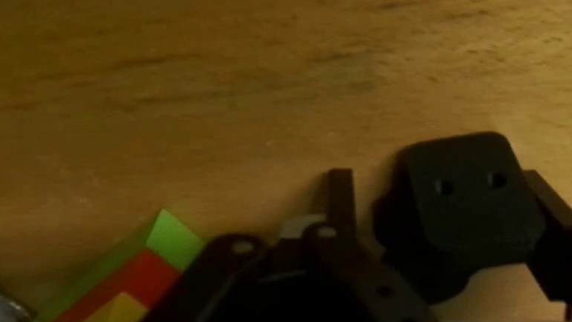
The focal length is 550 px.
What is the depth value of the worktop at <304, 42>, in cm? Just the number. 14.9
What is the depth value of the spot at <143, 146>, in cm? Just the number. 16.7
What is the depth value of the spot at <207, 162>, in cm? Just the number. 16.8
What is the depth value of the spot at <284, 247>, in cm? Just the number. 13.0
